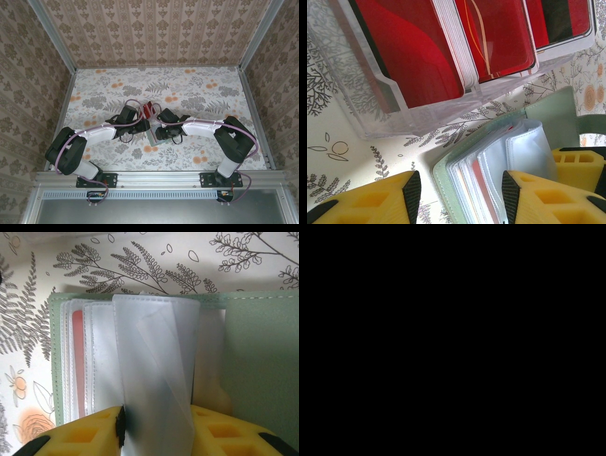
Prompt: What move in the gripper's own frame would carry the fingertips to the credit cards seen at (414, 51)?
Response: 1.9 cm left, 6.2 cm up and 0.4 cm forward

